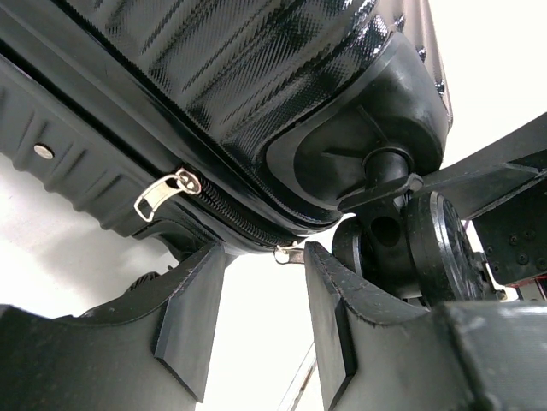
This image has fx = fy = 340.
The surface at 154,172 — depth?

0.167m.

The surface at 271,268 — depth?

0.359m.

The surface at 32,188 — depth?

0.218m.

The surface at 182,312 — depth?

0.084m.

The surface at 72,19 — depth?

0.116m.

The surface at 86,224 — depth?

0.236m.

